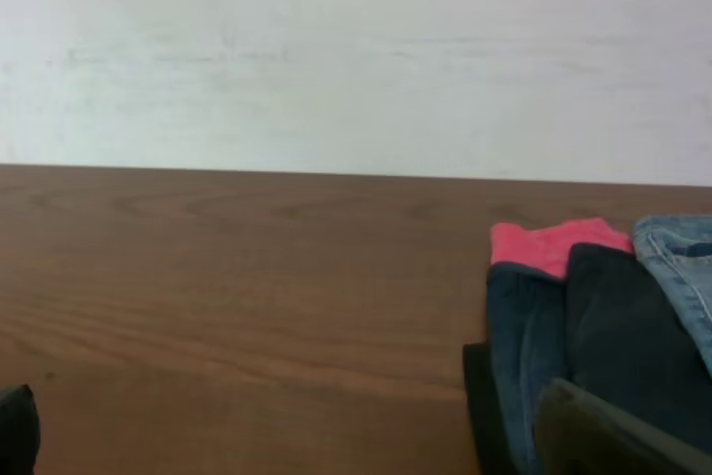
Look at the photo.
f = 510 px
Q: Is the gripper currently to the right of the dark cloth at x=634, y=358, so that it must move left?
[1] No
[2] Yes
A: 1
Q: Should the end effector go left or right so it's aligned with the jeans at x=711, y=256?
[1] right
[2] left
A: 1
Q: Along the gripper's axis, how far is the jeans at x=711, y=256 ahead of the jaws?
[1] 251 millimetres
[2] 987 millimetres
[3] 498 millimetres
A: 1
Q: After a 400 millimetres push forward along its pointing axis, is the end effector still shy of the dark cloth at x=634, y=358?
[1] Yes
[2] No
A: 2
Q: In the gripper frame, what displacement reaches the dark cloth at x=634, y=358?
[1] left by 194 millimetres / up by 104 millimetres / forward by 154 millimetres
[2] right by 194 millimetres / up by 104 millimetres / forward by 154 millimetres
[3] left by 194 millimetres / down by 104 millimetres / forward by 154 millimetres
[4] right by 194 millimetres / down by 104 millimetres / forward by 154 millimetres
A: 4
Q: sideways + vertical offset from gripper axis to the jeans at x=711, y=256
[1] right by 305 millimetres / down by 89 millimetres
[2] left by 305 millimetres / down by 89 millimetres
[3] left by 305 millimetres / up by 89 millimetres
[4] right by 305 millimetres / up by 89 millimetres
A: 1
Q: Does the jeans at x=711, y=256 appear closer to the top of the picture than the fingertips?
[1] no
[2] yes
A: 2
